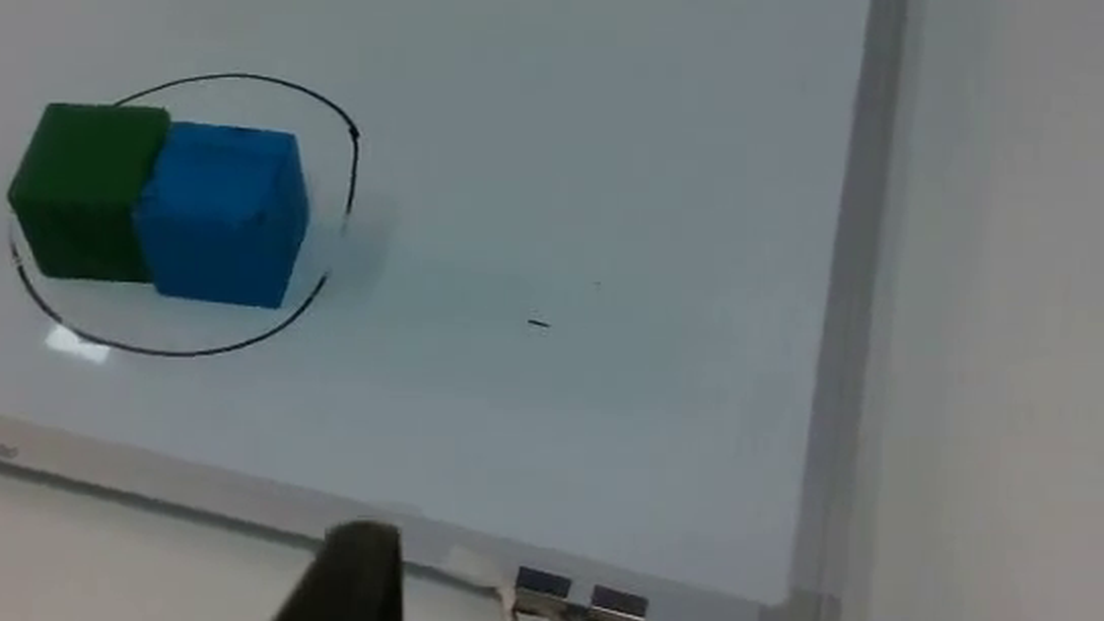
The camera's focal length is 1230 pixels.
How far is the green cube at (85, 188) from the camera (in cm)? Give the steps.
Real size ≈ 6.8 cm
Opposite edges: (73, 278), (97, 107)
Apparent size = √((97 − 73)² + (278 − 107)²) = 173 px
Depth = focal length × real size ÷ apparent size = 1230 × 6.8 ÷ 173 = 48.3 cm
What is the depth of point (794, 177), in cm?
52.3
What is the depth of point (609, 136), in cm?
54.1
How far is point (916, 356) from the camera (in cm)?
46.6
